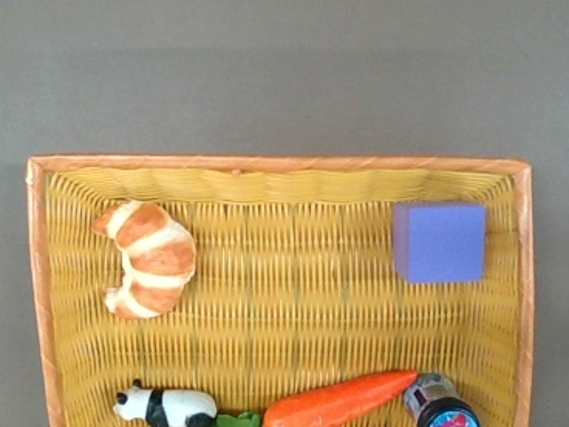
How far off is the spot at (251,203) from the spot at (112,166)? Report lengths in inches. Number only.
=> 4.8
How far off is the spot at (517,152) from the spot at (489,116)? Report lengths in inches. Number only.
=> 1.6
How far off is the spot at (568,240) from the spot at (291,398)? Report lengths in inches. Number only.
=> 11.4
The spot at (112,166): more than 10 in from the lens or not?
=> Yes.
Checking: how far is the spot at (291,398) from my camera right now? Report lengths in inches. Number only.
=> 20.5
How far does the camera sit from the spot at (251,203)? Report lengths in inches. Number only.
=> 20.8
